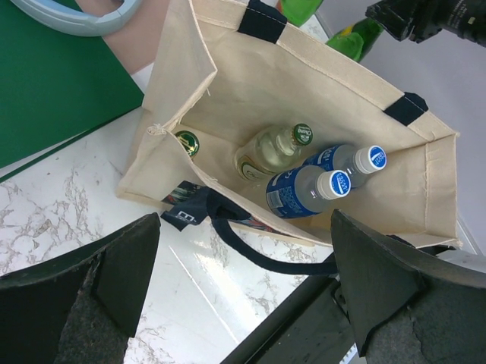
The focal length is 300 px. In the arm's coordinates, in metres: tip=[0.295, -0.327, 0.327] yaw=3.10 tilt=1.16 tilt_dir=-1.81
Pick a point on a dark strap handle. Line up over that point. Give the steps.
Dark strap handle: at (223, 210)
Going straight down, the gripper lands at: (160, 243)
Error right in the image ≈ 0.020 m
Error up in the image ≈ 0.018 m
Image right, in the arm's axes = (cos(yaw), sin(yaw)) = (cos(3.10), sin(3.10)) = (-0.999, 0.042)
Image up, in the arm's axes = (-sin(yaw), cos(yaw)) = (-0.042, -0.999)
Move = error right × image right + error up × image up = 0.020 × (-0.999, 0.042) + 0.018 × (-0.042, -0.999) = (-0.021, -0.017) m
New position = tip + move = (0.295, -0.327) + (-0.021, -0.017) = (0.274, -0.344) m
Distance to move = √((-0.021)² + (-0.017)²) = 0.027 m
Lined up before moving (within 0.02 m)? 0.027 ≥ 0.02, so no
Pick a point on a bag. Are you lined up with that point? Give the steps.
Bag: at (237, 72)
Going straight down, the gripper lands at: (160, 243)
Error right in the image ≈ 0.049 m
Error up in the image ≈ 0.179 m
Image right, in the arm's axes = (cos(yaw), sin(yaw)) = (cos(3.10), sin(3.10)) = (-0.999, 0.042)
Image up, in the arm's axes = (-sin(yaw), cos(yaw)) = (-0.042, -0.999)
Move = error right × image right + error up × image up = 0.049 × (-0.999, 0.042) + 0.179 × (-0.042, -0.999) = (-0.056, -0.177) m
New position = tip + move = (0.295, -0.327) + (-0.056, -0.177) = (0.239, -0.504) m
Distance to move = √((-0.056)² + (-0.177)²) = 0.186 m
Lined up (within 0.02 m)? 0.186 ≥ 0.02, so no
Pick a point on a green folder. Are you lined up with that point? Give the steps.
Green folder: at (64, 85)
Going straight down, the gripper lands at: (160, 243)
Error right in the image ≈ -0.139 m
Error up in the image ≈ 0.197 m
Image right, in the arm's axes = (cos(yaw), sin(yaw)) = (cos(3.10), sin(3.10)) = (-0.999, 0.042)
Image up, in the arm's axes = (-sin(yaw), cos(yaw)) = (-0.042, -0.999)
Move = error right × image right + error up × image up = -0.139 × (-0.999, 0.042) + 0.197 × (-0.042, -0.999) = (0.131, -0.203) m
New position = tip + move = (0.295, -0.327) + (0.131, -0.203) = (0.426, -0.530) m
Distance to move = √(0.131² + (-0.203)²) = 0.242 m
Lined up (within 0.02 m)? 0.242 ≥ 0.02, so no
